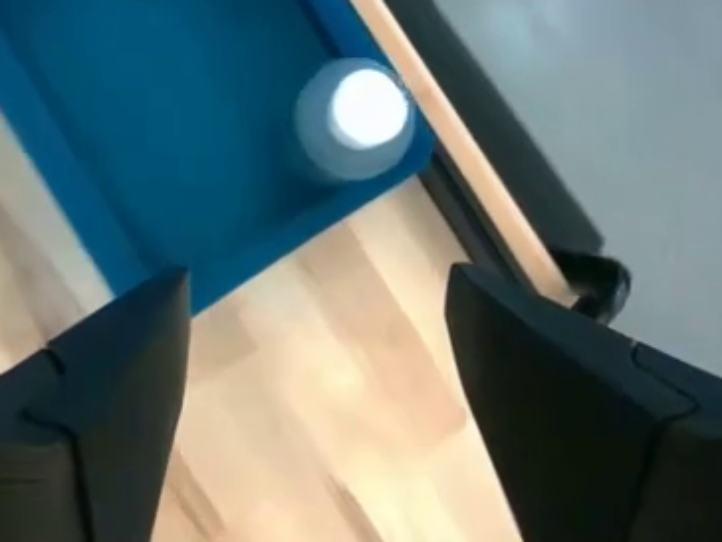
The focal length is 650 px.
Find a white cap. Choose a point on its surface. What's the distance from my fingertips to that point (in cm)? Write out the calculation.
Where the fingertips would meet: at (334, 300), depth ≈ 10.9 cm
White cap: at (369, 110), depth ≈ 23.9 cm
Forward = object depth - fingertip depth = 23.9 - 10.9 = 13.0 cm
Right of the fingertips ≈ 2.6 cm
Down from the fingertips ≈ -4.8 cm
Straight-line distance = √(forward² + right² + down²) = √(13.0² + 2.6² + (-4.8)²) = 14.1 cm
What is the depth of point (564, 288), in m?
0.403
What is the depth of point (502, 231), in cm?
39.6
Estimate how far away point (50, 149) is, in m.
0.368
